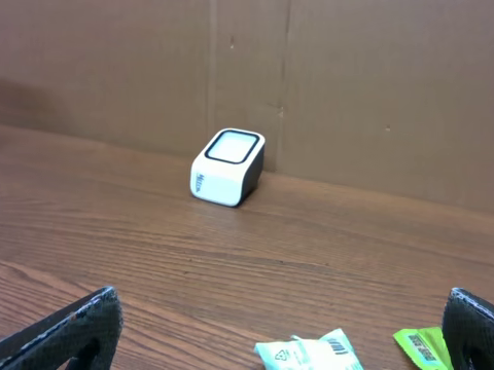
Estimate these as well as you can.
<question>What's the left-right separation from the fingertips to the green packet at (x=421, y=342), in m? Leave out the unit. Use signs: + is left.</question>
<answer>-0.129</answer>
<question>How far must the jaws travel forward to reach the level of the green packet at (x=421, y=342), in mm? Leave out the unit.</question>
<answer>145</answer>
